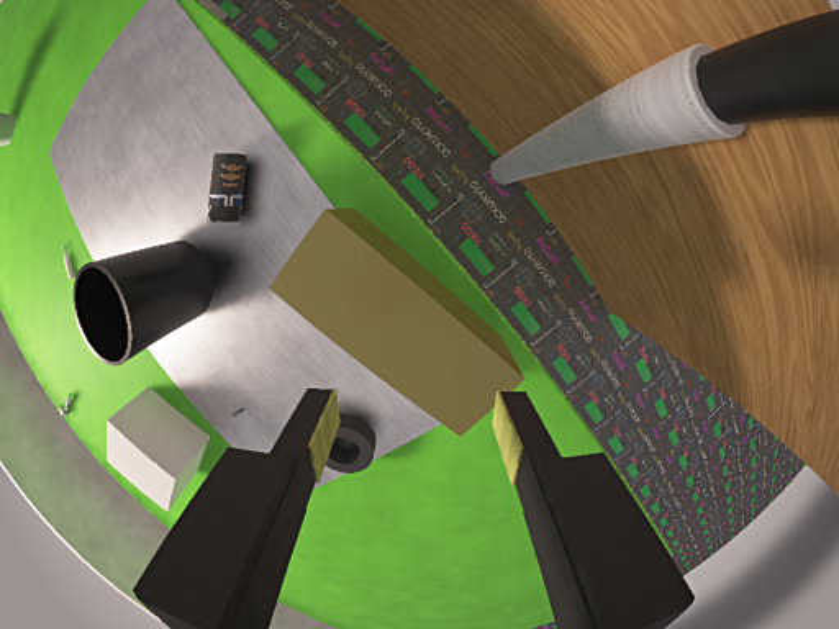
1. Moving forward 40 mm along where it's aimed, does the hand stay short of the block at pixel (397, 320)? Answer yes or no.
yes
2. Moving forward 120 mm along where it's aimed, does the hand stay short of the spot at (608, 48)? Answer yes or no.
yes
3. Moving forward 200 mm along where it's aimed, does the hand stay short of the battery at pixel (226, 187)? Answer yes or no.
no
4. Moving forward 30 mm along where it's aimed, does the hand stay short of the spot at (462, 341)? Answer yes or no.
yes
